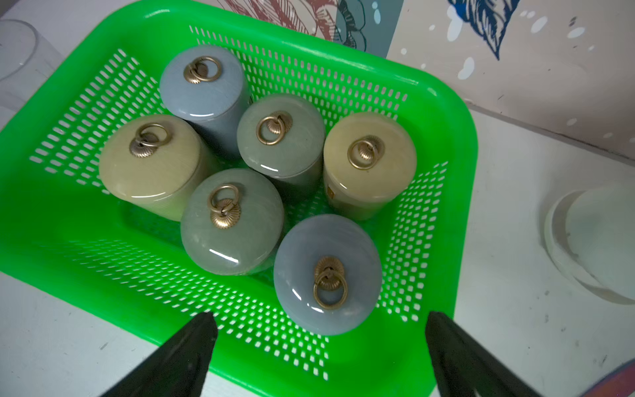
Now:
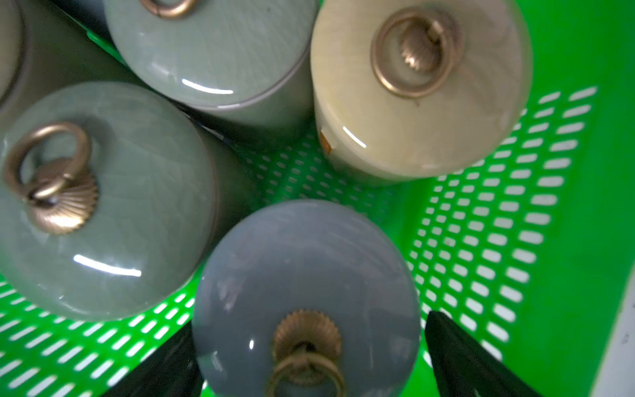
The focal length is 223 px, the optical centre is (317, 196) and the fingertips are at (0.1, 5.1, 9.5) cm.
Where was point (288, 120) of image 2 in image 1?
[308, 184]
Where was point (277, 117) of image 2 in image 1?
[305, 182]
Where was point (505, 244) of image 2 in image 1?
[421, 243]
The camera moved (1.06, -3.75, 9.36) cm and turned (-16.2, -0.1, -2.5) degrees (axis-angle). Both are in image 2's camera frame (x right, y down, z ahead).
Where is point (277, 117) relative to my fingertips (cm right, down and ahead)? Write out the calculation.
Match in image 1: (305, 182)
Lens distortion: small
Without the rotation = (305, 182) rotated by (16.2, 0.1, 2.5) degrees = (307, 115)
Disparity in x = 307 - 277 = 30 px
Pixels from centre = 307 - 317 = -10 px
Depth = (focal length * move right - pixels from centre * move ahead) / disparity = (223 * 1.06 - (-10) * 9.36) / 30 = (236.38 - (-93.6)) / 30 = 329.98 / 30 = 11.0 cm
Right of the camera: about -2.0 cm
Down from the camera: about -3.6 cm
Offset = (right, down, depth) - fingertips = (-2.0, -3.6, 11.0) - (0.1, 5.1, 9.5) = (-2.1, -8.7, 1.5) cm
Between the fingers? no
